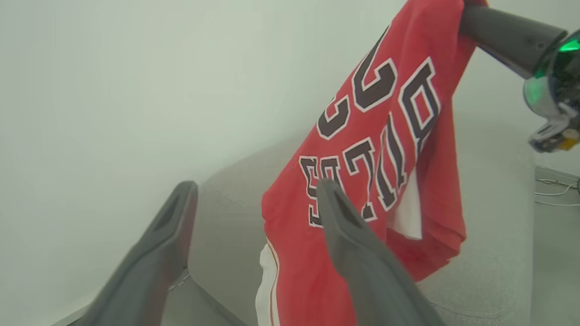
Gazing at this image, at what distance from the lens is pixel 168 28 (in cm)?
56.6

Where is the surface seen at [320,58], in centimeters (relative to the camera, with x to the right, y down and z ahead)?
(10.4, -35.8, 103.4)

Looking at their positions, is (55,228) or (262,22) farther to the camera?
(262,22)

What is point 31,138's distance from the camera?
1.428ft

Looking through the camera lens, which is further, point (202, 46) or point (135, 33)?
point (202, 46)

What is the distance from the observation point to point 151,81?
57.2cm

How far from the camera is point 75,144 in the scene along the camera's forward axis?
1.616 feet

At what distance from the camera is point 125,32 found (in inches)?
19.89

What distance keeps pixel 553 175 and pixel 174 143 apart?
5.367 feet

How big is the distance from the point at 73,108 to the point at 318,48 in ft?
2.489

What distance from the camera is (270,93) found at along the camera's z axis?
0.880m

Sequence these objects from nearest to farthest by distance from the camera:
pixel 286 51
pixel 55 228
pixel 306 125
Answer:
1. pixel 55 228
2. pixel 286 51
3. pixel 306 125

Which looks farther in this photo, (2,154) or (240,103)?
(240,103)

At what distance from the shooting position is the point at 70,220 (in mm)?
525

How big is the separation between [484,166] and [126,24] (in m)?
0.824

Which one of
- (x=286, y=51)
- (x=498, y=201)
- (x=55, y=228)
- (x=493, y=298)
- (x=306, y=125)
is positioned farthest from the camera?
(x=306, y=125)

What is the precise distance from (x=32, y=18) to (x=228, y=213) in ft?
1.413

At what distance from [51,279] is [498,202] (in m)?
0.867

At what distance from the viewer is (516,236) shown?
494mm

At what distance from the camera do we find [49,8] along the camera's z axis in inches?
15.94

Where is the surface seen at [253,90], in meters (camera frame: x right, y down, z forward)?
(-0.098, -0.199, 0.814)

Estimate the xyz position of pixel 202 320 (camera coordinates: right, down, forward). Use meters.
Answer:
(-0.207, 0.379, 0.692)

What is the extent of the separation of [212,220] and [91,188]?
243 mm
